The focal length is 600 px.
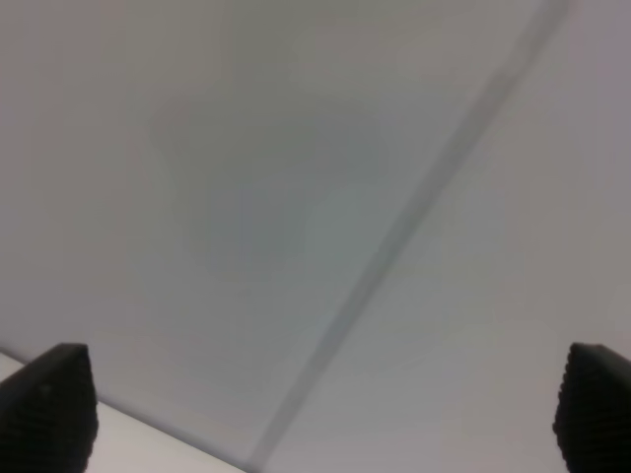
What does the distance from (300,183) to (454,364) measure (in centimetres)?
22.1

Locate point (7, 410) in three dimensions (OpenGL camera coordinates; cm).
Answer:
(-4.8, -2.7, -9.3)

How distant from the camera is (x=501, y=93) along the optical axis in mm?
420

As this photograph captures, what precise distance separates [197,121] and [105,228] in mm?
157

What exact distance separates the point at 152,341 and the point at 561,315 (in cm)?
39.9

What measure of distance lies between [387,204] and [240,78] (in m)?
0.151

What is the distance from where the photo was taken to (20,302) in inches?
25.43

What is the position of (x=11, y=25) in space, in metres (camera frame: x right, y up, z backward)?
(-0.242, 0.167, -0.478)

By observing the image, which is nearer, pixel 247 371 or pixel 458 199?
pixel 458 199

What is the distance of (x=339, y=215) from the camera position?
49.7 centimetres

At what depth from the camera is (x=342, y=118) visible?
0.453 meters

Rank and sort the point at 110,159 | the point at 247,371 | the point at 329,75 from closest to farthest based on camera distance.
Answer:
1. the point at 329,75
2. the point at 110,159
3. the point at 247,371

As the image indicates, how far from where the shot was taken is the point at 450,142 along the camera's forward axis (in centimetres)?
44.7

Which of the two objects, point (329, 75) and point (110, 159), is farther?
point (110, 159)

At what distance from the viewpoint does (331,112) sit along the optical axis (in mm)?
452

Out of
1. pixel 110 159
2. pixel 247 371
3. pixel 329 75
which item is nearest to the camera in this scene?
pixel 329 75

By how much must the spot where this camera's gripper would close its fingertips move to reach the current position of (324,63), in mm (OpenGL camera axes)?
(2, 155, -313)

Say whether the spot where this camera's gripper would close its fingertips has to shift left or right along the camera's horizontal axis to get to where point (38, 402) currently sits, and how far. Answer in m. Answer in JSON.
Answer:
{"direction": "left", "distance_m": 0.049}

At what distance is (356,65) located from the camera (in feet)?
1.410

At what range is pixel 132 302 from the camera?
60.7 centimetres

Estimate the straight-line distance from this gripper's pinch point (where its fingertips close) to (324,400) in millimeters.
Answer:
515

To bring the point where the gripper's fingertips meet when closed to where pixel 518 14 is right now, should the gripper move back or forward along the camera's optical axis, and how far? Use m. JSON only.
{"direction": "forward", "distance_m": 0.273}

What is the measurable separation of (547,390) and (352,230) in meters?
0.231

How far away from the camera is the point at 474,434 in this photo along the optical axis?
0.592 m

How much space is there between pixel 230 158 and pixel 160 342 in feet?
0.790

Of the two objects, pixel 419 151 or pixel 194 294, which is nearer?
pixel 419 151

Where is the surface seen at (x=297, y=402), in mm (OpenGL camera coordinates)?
(-22, -173, -628)
